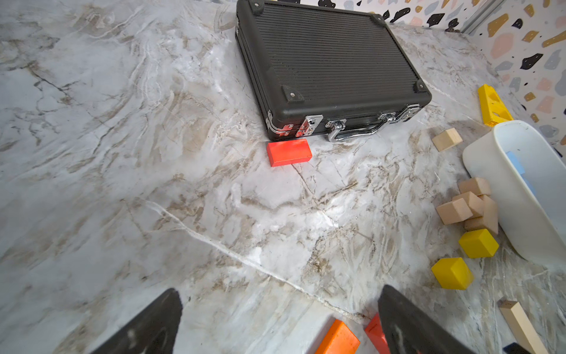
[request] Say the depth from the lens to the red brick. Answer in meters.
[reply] 0.280
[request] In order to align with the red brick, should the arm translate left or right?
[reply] right
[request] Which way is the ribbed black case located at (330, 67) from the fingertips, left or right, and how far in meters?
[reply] right by 0.076
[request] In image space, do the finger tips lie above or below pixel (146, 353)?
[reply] above
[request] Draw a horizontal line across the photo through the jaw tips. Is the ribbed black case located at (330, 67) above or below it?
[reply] above
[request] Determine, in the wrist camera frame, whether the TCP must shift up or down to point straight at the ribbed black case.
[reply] up
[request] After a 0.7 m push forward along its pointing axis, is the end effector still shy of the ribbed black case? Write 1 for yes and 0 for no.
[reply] 0
